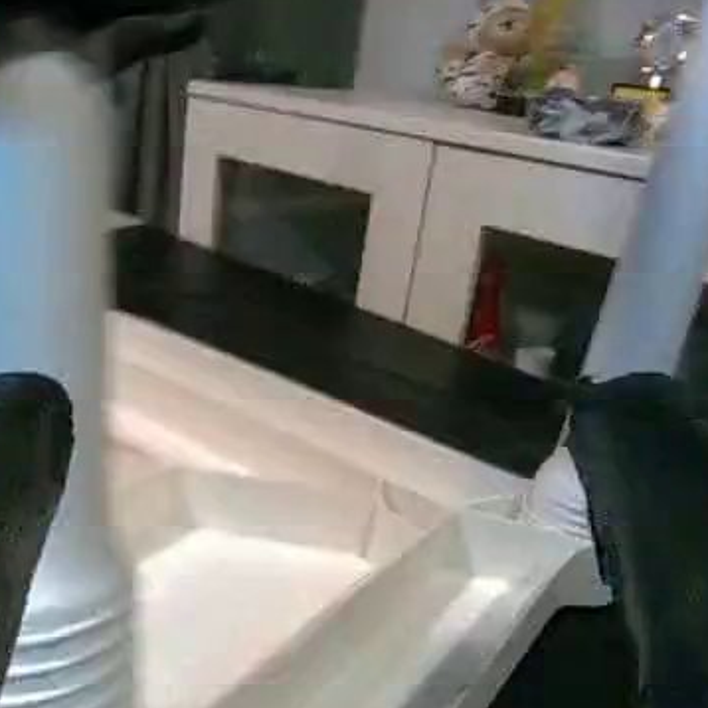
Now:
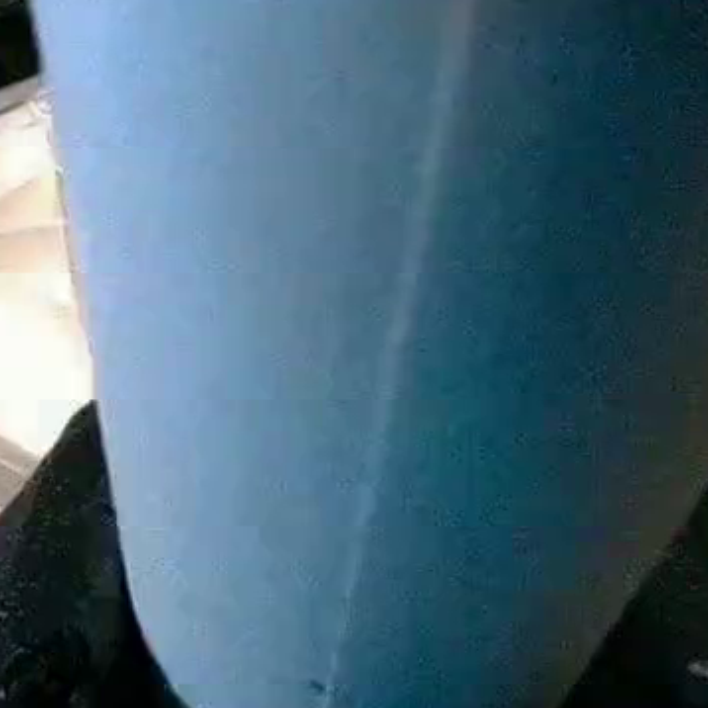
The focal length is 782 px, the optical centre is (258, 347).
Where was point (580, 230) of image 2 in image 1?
out of view
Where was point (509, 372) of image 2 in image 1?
out of view
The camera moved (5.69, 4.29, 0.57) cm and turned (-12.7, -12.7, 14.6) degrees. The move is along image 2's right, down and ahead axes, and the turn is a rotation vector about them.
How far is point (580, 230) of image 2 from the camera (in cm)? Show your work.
In image 1: out of view, so can't triangulate
Depth by eye ≈ 3.7 cm
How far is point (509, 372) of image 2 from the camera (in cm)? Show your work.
In image 1: out of view, so can't triangulate
Depth by eye ≈ 4.2 cm
